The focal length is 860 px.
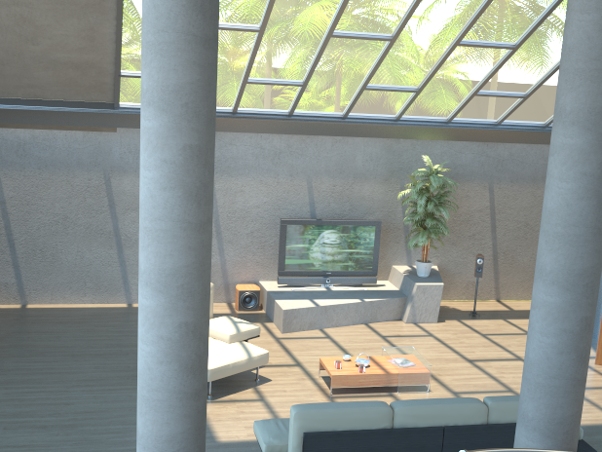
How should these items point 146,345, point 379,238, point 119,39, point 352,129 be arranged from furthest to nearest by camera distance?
point 379,238 > point 352,129 > point 119,39 > point 146,345

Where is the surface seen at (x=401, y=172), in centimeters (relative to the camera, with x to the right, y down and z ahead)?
(159, -83, 1360)

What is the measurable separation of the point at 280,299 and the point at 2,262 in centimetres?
405

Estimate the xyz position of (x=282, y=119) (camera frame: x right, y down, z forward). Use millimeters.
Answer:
(-242, -1442, 11793)

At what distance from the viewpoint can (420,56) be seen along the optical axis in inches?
411

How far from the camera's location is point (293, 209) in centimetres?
1334

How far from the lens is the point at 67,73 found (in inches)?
412

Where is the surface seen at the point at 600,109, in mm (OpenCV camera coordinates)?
(1651, -641, 4763)

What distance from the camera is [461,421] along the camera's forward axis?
24.3ft

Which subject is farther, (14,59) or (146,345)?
(14,59)

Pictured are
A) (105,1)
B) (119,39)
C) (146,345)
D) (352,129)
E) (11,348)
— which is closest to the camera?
(146,345)

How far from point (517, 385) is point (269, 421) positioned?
4088 mm

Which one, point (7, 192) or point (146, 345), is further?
point (7, 192)

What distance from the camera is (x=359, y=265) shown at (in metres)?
13.3

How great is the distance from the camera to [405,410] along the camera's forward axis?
7.30 metres

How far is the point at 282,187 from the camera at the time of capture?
1323cm

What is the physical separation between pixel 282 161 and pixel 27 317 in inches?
170

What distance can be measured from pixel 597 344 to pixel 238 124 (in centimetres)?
566

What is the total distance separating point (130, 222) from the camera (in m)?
12.8

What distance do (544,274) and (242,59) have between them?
6.07m

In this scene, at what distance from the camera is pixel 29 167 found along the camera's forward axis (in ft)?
40.6

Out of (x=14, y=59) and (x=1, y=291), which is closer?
(x=14, y=59)

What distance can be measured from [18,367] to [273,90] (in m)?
4.62
